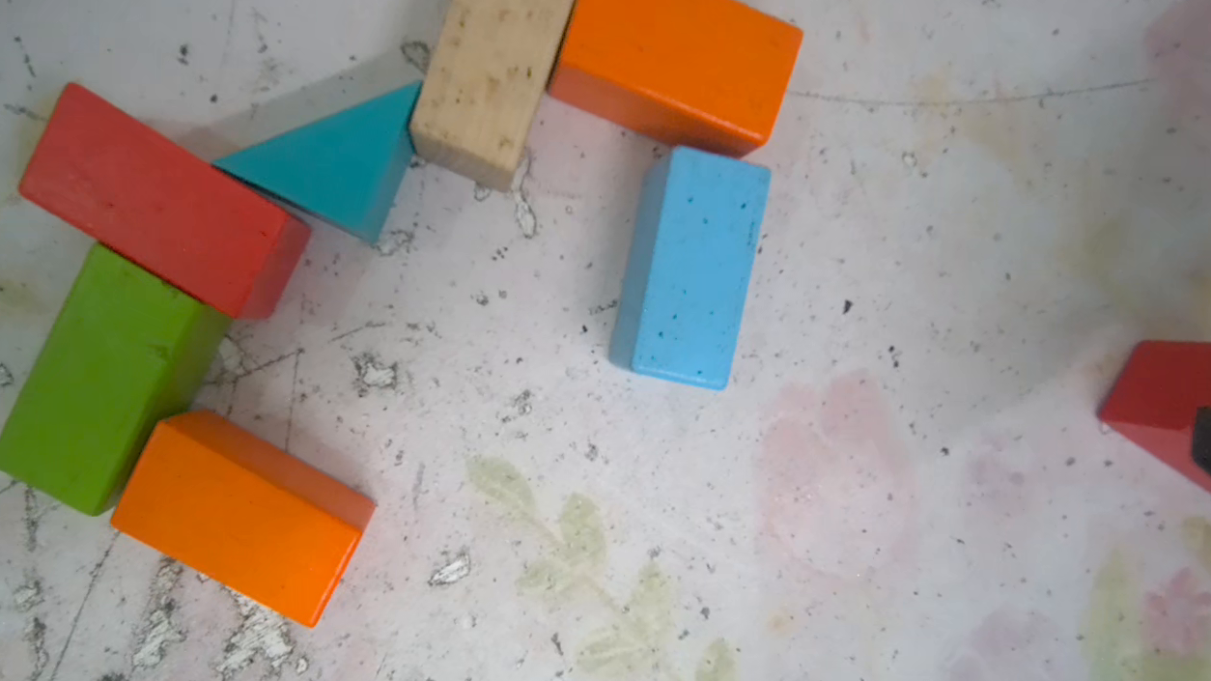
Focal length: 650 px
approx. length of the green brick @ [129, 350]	6.0 centimetres
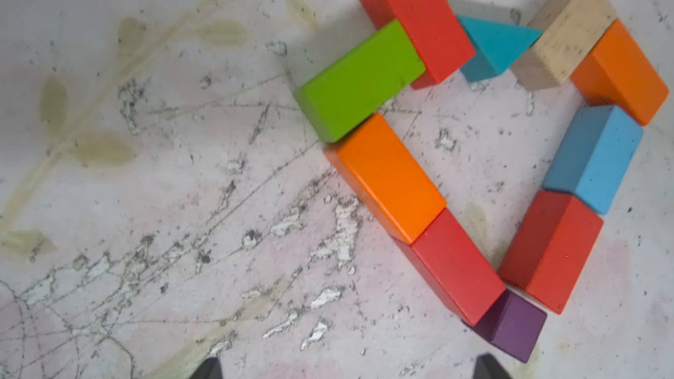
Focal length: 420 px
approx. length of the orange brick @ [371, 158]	6.0 centimetres
